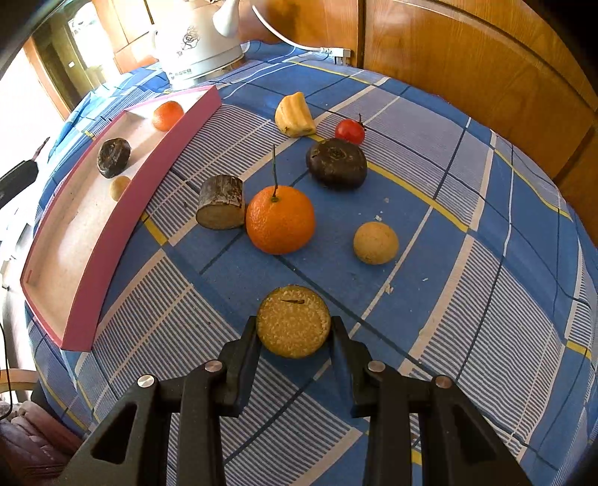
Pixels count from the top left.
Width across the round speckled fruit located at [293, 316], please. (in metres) Looks like 0.034 m.
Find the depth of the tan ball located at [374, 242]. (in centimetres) 12.4 cm from the camera.
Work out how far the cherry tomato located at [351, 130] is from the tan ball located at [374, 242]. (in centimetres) The distance is about 10.4 cm.
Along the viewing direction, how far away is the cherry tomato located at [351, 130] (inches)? I'd say 6.4 in.
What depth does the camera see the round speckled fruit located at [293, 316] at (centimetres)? Looks like 10.3 cm.
